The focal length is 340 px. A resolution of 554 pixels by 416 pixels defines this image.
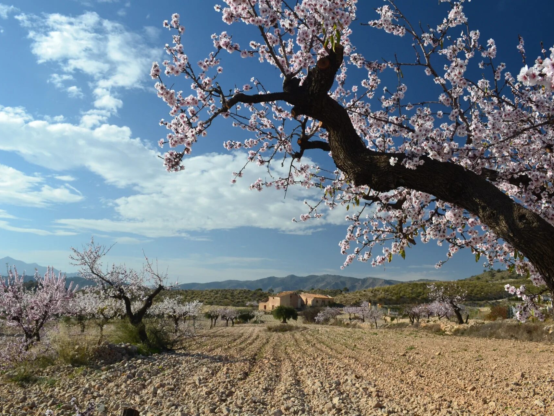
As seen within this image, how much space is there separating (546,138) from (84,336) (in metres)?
14.3

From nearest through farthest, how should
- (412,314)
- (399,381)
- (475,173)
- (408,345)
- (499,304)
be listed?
1. (475,173)
2. (399,381)
3. (408,345)
4. (412,314)
5. (499,304)

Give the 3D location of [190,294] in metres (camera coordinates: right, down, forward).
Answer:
(-15.81, 15.75, 61.41)

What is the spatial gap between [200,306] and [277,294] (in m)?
24.9

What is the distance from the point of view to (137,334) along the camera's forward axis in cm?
1147

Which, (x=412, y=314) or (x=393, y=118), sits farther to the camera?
(x=412, y=314)

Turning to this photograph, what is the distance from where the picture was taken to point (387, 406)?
5197mm

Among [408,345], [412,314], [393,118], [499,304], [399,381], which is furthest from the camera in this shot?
[499,304]

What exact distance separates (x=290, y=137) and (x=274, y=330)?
18304 mm

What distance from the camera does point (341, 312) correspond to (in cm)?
4224

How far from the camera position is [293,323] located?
30.7 m

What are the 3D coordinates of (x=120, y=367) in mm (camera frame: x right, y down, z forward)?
(-3833, 3897, 8244)

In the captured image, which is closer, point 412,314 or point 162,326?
point 162,326

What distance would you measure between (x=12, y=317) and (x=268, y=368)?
7545 mm

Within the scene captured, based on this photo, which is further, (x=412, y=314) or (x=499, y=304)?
(x=499, y=304)

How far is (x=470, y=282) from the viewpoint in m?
56.7

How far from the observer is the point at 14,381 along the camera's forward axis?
7.13 meters

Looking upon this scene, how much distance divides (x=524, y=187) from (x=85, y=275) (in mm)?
13332

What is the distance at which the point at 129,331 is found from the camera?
1159 centimetres

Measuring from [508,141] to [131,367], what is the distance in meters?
9.13

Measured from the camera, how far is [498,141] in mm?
3860

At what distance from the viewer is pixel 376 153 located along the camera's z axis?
3.74 metres

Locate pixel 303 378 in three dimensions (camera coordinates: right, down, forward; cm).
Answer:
(56, 365, 728)
